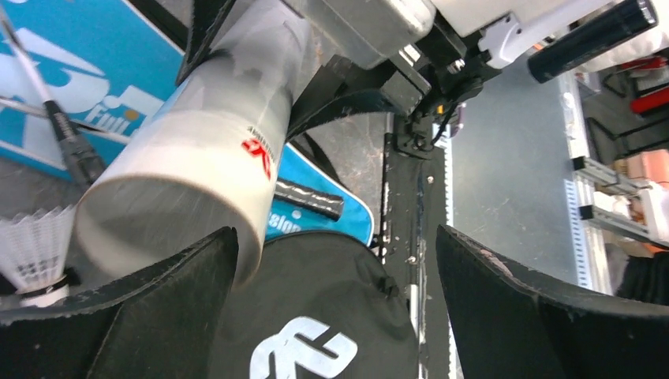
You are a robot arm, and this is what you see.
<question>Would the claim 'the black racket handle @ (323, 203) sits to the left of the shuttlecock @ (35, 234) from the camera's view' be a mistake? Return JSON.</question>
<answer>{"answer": "yes"}</answer>
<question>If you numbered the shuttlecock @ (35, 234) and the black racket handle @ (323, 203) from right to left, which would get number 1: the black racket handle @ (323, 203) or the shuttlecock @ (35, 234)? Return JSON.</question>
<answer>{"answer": "the black racket handle"}</answer>
